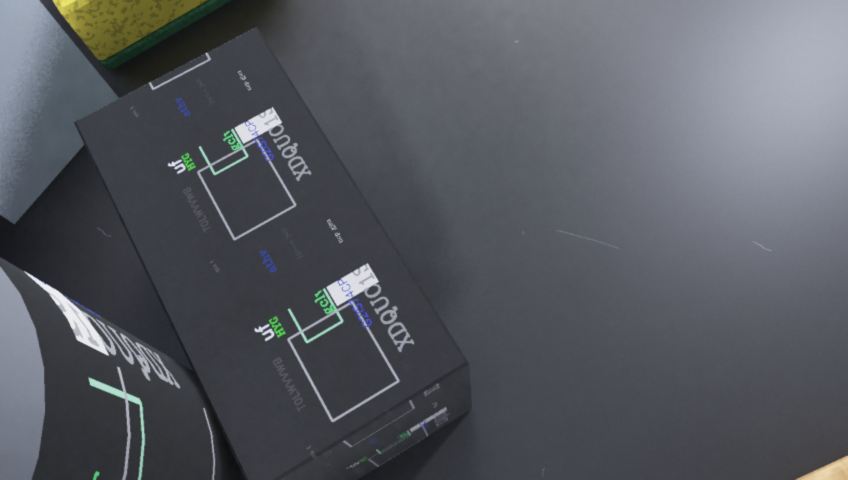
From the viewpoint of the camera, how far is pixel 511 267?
275 mm

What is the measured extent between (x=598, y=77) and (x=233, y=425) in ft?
0.637

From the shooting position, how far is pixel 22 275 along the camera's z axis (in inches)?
5.17

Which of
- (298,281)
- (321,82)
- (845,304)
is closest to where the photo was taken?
(298,281)

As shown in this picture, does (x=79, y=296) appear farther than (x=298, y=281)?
Yes

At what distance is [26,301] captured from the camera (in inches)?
4.76

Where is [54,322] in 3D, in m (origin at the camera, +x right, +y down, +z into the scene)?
(-0.061, 0.014, 0.127)

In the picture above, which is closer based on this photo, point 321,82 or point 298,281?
point 298,281

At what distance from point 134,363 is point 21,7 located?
153mm

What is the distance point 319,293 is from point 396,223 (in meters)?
0.087

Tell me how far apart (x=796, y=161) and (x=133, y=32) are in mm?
261

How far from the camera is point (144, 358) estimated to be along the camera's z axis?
0.166 m

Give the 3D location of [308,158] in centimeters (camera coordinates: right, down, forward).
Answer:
(-3.2, -2.3, 21.5)

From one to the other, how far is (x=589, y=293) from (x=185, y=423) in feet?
0.492

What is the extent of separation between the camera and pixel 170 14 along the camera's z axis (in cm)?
31.2

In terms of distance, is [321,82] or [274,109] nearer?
[274,109]

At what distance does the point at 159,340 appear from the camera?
0.274 meters

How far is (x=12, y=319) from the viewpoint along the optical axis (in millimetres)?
112

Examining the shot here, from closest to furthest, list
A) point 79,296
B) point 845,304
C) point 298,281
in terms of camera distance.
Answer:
point 298,281
point 845,304
point 79,296

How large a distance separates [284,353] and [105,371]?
6.1 centimetres

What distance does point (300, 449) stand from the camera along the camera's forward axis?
186 mm

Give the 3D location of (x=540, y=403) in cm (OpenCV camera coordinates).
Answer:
(3.9, 5.5, 25.6)

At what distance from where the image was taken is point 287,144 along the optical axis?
8.57 inches
